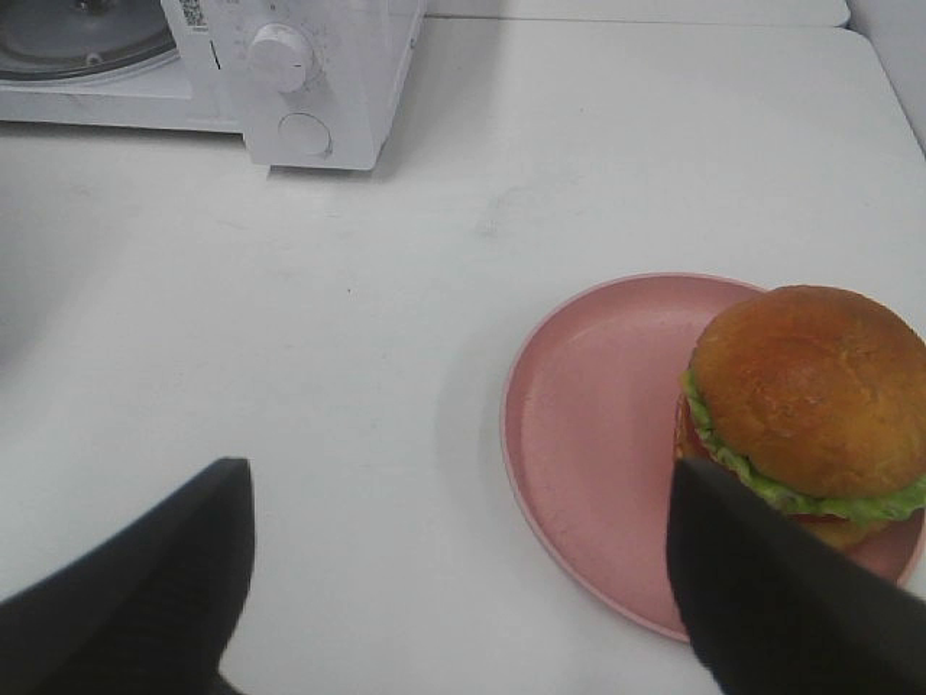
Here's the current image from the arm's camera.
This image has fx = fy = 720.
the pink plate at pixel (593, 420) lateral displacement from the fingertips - right: 7.5 cm
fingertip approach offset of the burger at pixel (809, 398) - 14.9 cm
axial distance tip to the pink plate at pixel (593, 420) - 23.9 cm
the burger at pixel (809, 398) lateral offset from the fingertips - right: 13.8 cm
